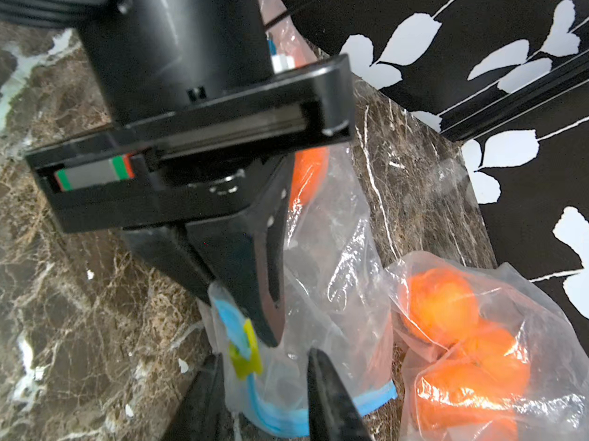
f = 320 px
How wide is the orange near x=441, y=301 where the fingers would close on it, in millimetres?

about 70 millimetres

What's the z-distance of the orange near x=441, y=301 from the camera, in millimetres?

about 289 millimetres

